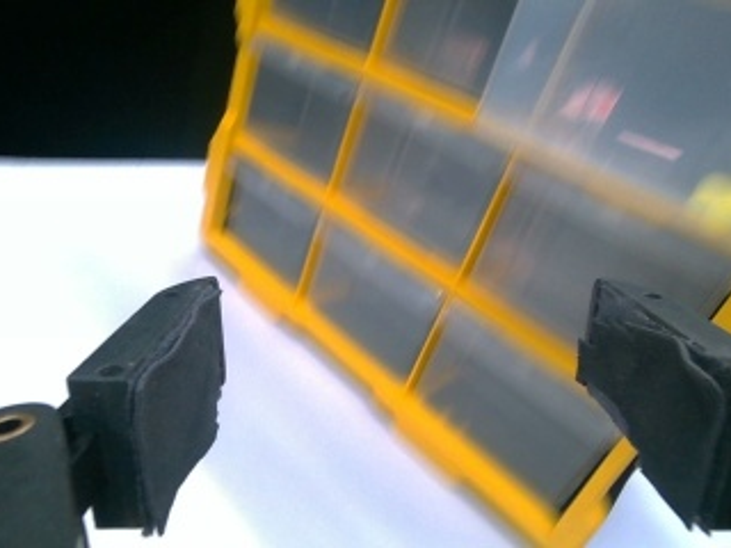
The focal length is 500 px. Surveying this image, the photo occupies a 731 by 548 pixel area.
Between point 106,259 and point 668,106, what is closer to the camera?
point 668,106

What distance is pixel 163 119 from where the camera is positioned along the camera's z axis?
1.116m

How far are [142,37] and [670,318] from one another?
116.2 centimetres

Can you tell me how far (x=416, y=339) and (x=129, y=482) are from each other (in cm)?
27.5

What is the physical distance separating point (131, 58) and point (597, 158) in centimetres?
104.5

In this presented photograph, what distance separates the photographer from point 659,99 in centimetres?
22.2

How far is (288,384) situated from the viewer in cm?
35.4

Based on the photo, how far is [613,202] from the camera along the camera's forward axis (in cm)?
24.3

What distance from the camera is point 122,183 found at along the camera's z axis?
54.1 centimetres

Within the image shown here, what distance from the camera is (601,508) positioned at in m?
0.262

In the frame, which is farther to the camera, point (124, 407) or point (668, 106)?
point (668, 106)

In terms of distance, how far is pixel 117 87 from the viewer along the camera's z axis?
1020 millimetres

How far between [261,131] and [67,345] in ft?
0.708

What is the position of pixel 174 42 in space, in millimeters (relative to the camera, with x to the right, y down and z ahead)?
(-405, -493, 1045)

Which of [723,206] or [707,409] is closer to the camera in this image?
[707,409]

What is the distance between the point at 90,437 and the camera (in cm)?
6.5

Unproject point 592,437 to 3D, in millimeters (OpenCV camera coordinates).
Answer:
(121, 87, 264)
